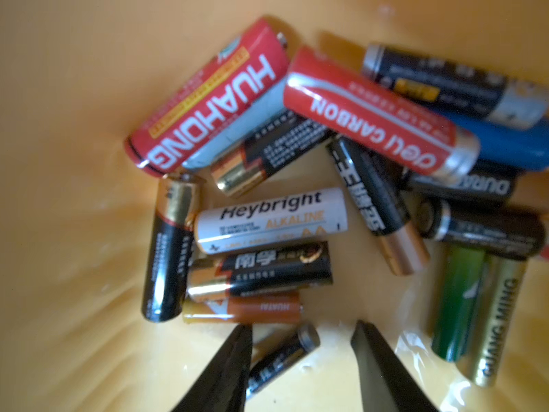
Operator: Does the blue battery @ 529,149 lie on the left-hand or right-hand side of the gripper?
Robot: Easy: right.
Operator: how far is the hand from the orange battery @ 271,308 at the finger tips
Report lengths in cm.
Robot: Looks like 2.3 centimetres.
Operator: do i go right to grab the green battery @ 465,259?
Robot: yep
